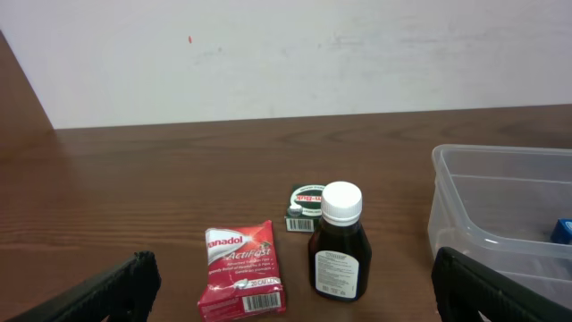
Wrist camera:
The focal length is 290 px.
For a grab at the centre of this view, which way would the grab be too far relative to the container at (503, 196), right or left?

Left.

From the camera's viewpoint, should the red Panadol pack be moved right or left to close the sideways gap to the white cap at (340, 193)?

Right.

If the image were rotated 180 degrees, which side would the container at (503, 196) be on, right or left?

Left.

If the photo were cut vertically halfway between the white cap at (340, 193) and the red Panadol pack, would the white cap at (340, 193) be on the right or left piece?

Right.

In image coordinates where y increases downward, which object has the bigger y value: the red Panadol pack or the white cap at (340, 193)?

The red Panadol pack.

